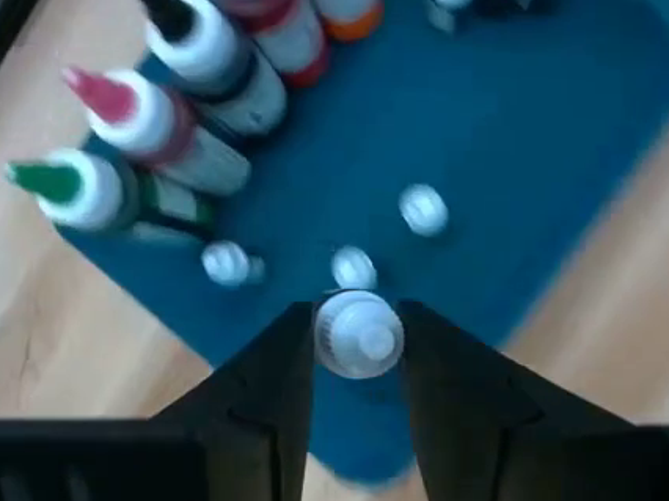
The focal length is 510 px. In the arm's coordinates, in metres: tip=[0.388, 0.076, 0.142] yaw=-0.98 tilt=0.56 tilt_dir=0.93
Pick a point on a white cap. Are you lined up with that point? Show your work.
White cap: at (355, 314)
Spot straight below the gripper: (359, 325)
Error right in the picture: about 0.000 m
Error up in the picture: about 0.002 m
Picture right, in the arm's axes = (cos(yaw), sin(yaw)) = (cos(-0.98), sin(-0.98)) = (0.557, -0.830)
Picture up, in the arm's axes = (-sin(yaw), cos(yaw)) = (0.830, 0.557)
Move = error right * picture right + error up * picture up = 0.000 * (0.557, -0.830) + 0.002 * (0.830, 0.557) = (0.002, 0.001) m
Goal = tip + move = (0.388, 0.076) + (0.002, 0.001) = (0.390, 0.077) m
Length of the move = sqrt(0.002^2 + 0.001^2) = 0.002 m
Lined up (within 0.02 m)? 0.002 < 0.02, so yes
